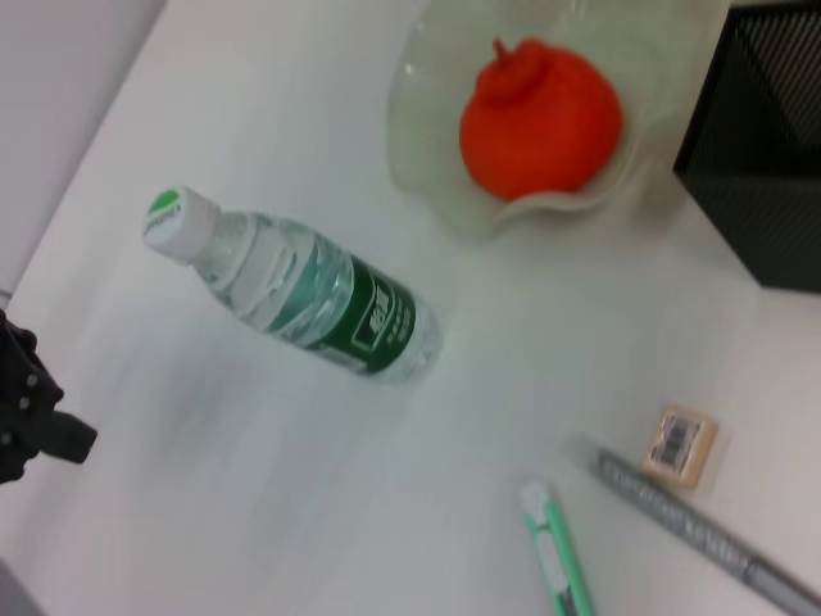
[INFO] the bottle @ column 286, row 281 width: 56mm.
[INFO] direct distance the bottle @ column 286, row 281–the white cap @ column 181, row 218: 60mm.
[INFO] the white cap span across: 32mm.
[INFO] depth of the white cap: 340mm.
